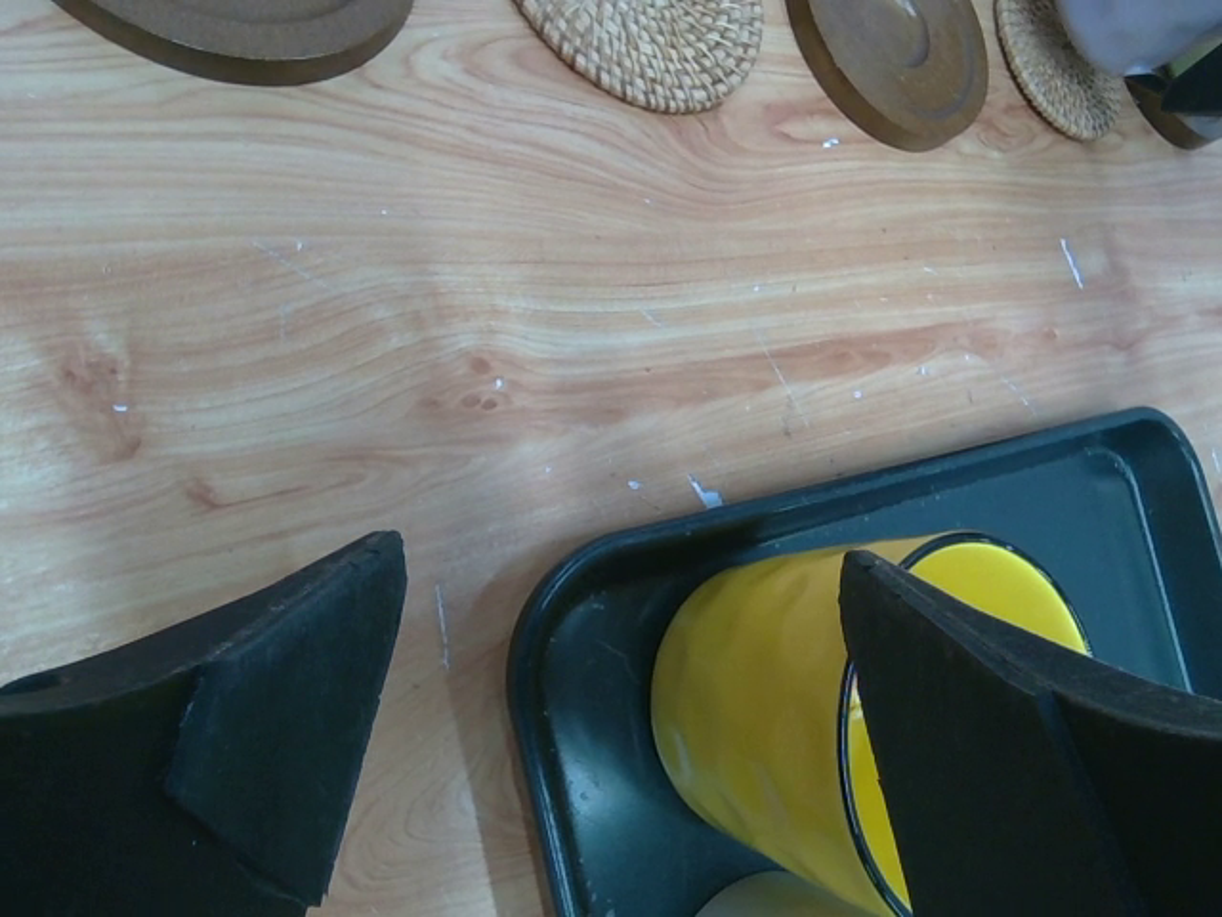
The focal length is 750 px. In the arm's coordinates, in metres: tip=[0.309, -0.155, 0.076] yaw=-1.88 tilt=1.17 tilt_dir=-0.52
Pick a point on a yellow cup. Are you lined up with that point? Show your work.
Yellow cup: at (760, 740)
Where the gripper would land if lowered straight down: (538, 576)
Error right in the image ≈ 0.041 m
Error up in the image ≈ -0.036 m
Image right, in the arm's axes = (cos(yaw), sin(yaw)) = (cos(-1.88), sin(-1.88)) = (-0.304, -0.953)
Image up, in the arm's axes = (-sin(yaw), cos(yaw)) = (0.953, -0.304)
Move = error right × image right + error up × image up = 0.041 × (-0.304, -0.953) + (-0.036) × (0.953, -0.304) = (-0.047, -0.028) m
Goal = tip + move = (0.309, -0.155) + (-0.047, -0.028) = (0.262, -0.183) m
Distance to move = √((-0.047)² + (-0.028)²) = 0.055 m
Lined up (within 0.02 m)? 0.055 ≥ 0.02, so no
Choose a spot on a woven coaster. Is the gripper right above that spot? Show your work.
Woven coaster: at (669, 56)
Where the gripper would land if lowered straight down: (538, 576)
Error right in the image ≈ 0.040 m
Error up in the image ≈ 0.183 m
Image right, in the arm's axes = (cos(yaw), sin(yaw)) = (cos(-1.88), sin(-1.88)) = (-0.304, -0.953)
Image up, in the arm's axes = (-sin(yaw), cos(yaw)) = (0.953, -0.304)
Move = error right × image right + error up × image up = 0.040 × (-0.304, -0.953) + 0.183 × (0.953, -0.304) = (0.162, -0.094) m
Goal = tip + move = (0.309, -0.155) + (0.162, -0.094) = (0.471, -0.249) m
Distance to move = √(0.162² + (-0.094)²) = 0.187 m
Lined up (within 0.02 m)? 0.187 ≥ 0.02, so no
